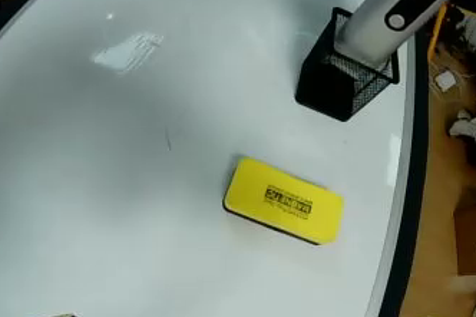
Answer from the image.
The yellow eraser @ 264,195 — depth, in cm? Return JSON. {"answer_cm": 26.9}
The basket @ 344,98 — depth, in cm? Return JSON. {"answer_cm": 33.1}
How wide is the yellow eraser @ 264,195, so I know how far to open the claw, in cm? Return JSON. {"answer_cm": 5.0}
